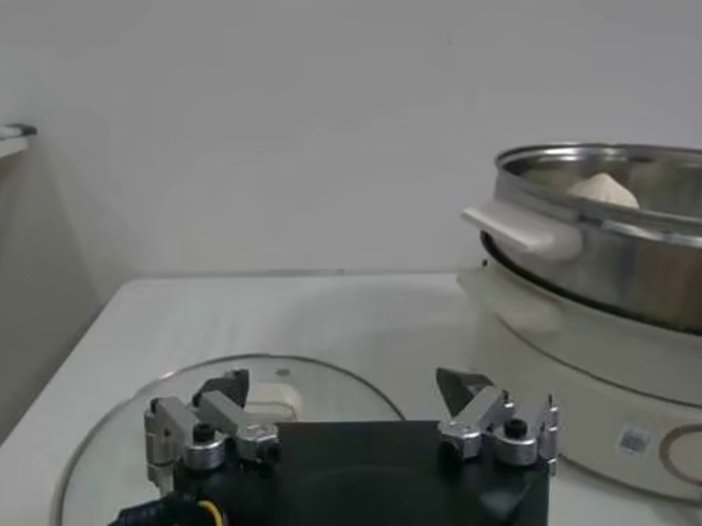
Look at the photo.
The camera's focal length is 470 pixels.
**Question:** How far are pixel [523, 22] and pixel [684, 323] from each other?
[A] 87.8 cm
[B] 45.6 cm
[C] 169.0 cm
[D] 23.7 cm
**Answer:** B

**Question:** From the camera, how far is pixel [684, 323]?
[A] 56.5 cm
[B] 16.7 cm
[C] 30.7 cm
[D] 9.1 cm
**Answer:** C

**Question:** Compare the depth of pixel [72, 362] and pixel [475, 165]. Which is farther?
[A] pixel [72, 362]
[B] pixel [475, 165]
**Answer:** B

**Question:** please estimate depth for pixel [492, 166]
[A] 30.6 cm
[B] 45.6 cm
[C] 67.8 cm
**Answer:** C

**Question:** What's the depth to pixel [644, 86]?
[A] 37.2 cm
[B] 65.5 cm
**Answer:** B

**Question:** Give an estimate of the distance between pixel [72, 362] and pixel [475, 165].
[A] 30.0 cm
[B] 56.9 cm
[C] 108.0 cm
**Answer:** B

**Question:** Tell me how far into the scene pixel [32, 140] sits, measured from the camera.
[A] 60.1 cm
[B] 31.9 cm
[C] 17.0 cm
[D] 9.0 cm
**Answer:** A

